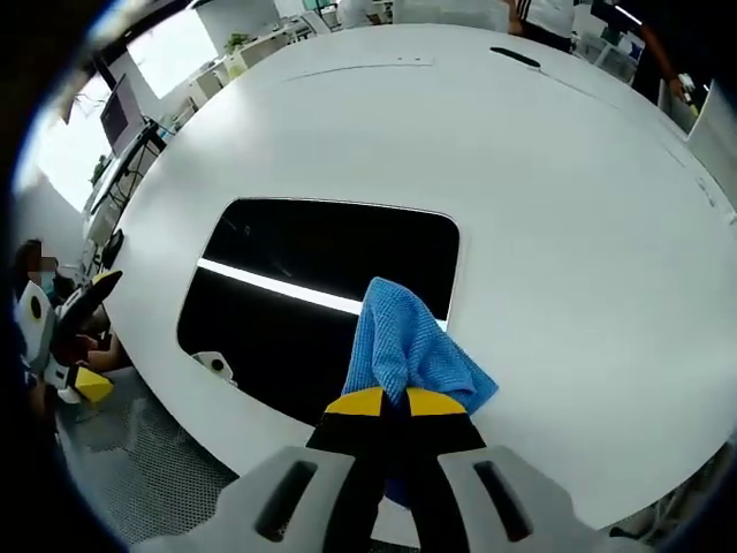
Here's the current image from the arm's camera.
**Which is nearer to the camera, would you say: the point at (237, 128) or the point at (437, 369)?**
Measured from the camera, the closer of the point at (237, 128) and the point at (437, 369) is the point at (437, 369).

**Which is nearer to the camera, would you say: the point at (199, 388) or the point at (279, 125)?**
Measured from the camera, the closer of the point at (199, 388) and the point at (279, 125) is the point at (199, 388).

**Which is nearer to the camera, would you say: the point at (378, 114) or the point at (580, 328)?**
Measured from the camera, the closer of the point at (378, 114) and the point at (580, 328) is the point at (580, 328).

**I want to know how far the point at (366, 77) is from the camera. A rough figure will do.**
As far as I can tell, the point at (366, 77) is 11 inches from the camera.

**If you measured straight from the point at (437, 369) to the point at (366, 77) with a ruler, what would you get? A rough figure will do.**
The straight-line distance between the point at (437, 369) and the point at (366, 77) is 16 inches.

